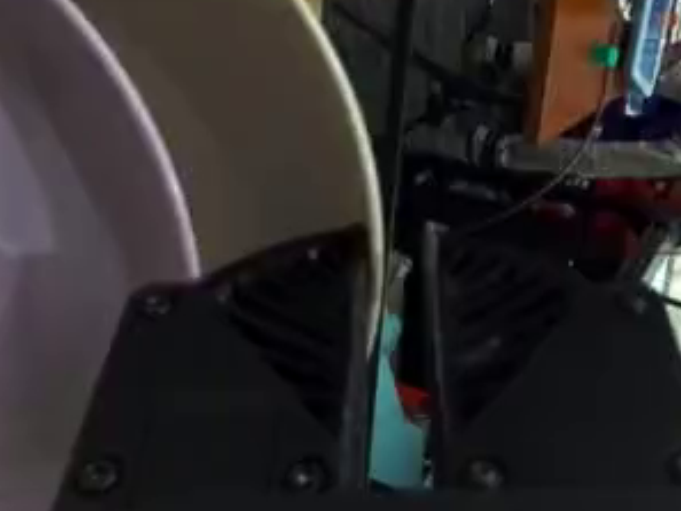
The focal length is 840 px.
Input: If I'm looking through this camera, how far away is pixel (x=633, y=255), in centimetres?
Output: Roughly 282.2 centimetres from the viewpoint.
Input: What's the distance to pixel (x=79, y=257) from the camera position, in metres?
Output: It's about 0.198 metres away.
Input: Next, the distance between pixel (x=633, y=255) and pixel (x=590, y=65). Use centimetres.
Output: Estimated: 120.5 centimetres.
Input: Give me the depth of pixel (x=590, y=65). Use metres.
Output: About 1.786 metres from the camera.
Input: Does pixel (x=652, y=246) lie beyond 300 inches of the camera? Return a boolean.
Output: false
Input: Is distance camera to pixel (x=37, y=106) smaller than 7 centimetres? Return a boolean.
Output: false
